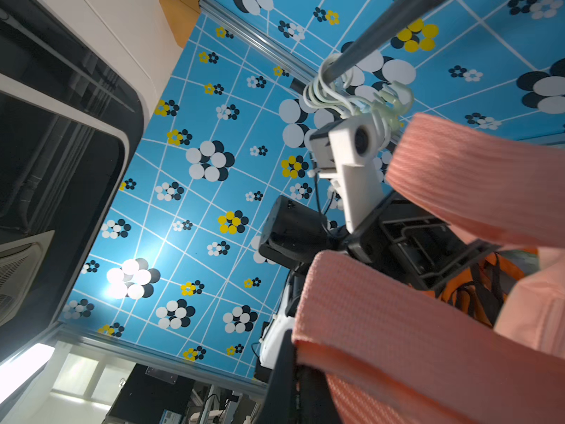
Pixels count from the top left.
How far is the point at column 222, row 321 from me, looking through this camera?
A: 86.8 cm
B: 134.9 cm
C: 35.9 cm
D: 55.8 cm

A

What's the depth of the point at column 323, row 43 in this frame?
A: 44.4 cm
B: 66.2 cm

B

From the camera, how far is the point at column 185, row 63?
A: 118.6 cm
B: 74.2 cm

B

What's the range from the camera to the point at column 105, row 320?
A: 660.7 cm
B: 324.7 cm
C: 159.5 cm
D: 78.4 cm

D

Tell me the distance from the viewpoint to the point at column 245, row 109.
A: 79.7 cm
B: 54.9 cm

A

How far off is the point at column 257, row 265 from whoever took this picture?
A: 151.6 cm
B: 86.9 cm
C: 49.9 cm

B

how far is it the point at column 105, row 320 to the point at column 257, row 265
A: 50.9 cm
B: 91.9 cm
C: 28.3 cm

A

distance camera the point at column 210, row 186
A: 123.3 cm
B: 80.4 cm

B

